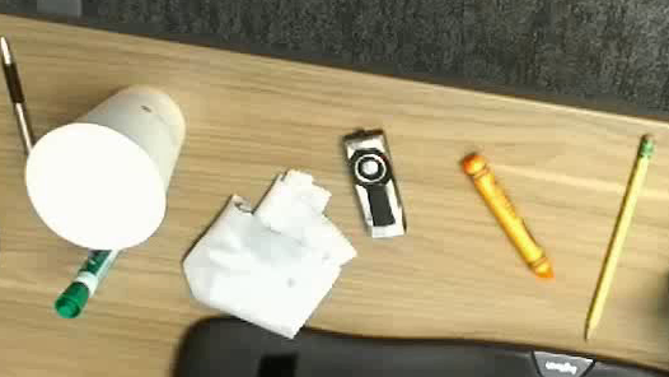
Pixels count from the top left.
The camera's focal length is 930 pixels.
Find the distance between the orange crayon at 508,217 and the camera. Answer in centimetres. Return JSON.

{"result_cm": 67.3}

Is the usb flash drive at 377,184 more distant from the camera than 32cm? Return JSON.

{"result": true}

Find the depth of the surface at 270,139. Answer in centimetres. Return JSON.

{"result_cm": 69.4}

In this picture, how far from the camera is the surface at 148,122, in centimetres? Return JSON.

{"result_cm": 63.2}

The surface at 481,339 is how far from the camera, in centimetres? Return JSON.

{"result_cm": 73.9}

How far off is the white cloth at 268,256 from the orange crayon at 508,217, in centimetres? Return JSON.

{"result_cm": 18.5}

